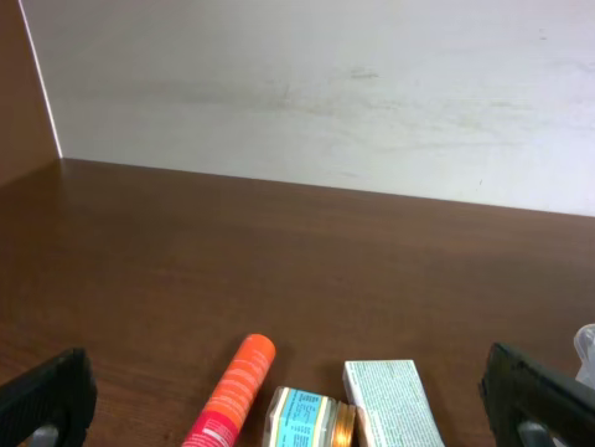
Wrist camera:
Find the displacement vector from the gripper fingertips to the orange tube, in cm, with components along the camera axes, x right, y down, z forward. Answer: (-4.3, 8.5, 14.9)
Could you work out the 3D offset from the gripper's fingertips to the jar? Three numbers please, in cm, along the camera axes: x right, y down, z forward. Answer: (1.0, 8.2, 14.3)
